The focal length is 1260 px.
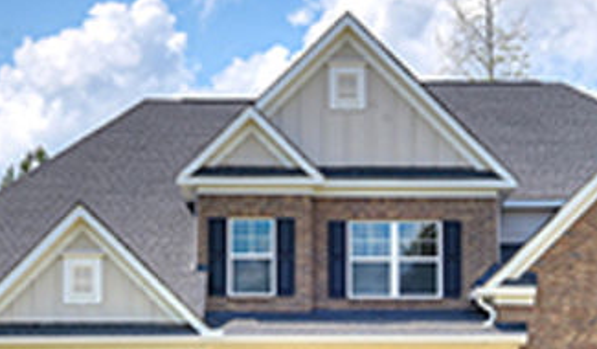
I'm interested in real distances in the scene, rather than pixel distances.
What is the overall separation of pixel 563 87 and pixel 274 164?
8.84 metres

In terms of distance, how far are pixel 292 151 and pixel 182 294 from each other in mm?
3489

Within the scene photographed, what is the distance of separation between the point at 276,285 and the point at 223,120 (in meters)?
6.47

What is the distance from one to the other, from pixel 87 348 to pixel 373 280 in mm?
5431

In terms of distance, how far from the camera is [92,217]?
70.9ft

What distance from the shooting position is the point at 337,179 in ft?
76.4

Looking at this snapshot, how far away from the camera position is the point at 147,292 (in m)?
21.8

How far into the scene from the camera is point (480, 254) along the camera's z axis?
23.4 metres

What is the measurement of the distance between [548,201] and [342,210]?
4.23 m

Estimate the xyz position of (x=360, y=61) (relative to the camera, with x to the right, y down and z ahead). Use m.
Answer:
(1.17, -2.11, 23.75)

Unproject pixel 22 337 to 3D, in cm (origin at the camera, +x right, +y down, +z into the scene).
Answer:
(-463, 275, 2154)

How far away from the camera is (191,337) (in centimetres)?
2128

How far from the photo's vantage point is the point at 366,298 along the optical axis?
23.4 meters

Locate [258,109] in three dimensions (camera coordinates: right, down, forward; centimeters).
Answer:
(-74, -120, 2366)

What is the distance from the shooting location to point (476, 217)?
924 inches

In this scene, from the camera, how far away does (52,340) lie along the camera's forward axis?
70.5ft

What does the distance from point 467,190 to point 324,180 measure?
2.67 metres

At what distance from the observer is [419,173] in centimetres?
2339
